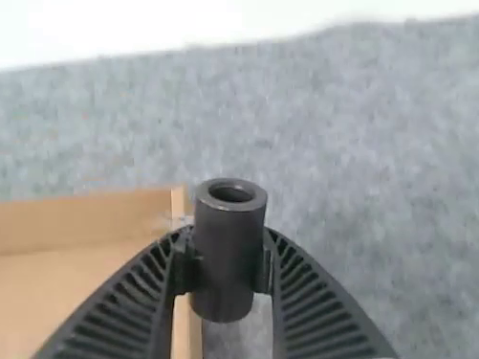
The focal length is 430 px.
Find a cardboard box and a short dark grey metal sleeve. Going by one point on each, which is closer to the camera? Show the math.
Cardboard box: pixel (19, 263), depth: about 26.7 cm
Short dark grey metal sleeve: pixel (219, 300), depth: about 12.0 cm
Depths: 12.0 < 26.7
Closer: short dark grey metal sleeve
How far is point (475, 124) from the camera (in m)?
0.355
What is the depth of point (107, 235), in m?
0.269
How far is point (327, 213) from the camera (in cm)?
30.9
